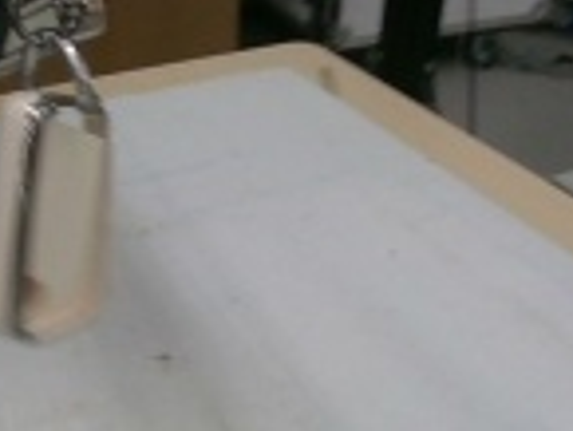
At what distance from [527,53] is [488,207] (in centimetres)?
224.0

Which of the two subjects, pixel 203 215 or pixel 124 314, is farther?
pixel 203 215

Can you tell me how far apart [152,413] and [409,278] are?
0.172 m

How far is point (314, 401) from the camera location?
39.0 centimetres

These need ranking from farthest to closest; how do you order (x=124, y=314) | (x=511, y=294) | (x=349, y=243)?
(x=349, y=243)
(x=511, y=294)
(x=124, y=314)

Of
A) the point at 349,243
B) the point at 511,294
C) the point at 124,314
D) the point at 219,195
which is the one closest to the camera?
the point at 124,314

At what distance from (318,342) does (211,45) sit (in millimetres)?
1804

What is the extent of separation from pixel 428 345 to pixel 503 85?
2119mm

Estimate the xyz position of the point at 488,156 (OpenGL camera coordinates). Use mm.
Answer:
(147, 43, -658)

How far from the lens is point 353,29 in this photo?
1.914m

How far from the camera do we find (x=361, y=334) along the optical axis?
1.423 feet

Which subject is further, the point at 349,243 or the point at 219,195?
the point at 219,195

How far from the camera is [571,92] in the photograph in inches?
95.56

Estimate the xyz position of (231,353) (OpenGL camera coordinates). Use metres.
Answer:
(-0.028, -0.068, -0.415)

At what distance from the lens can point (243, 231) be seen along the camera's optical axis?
511mm

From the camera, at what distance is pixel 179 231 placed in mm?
508

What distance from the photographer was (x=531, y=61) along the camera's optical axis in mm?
2602

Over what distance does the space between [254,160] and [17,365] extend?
246mm

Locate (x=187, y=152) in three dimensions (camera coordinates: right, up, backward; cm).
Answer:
(-7.0, 4.3, -59.9)

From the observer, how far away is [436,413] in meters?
0.388

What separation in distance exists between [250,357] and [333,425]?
58 millimetres

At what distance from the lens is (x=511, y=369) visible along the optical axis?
417mm

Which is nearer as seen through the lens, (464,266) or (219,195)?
(464,266)
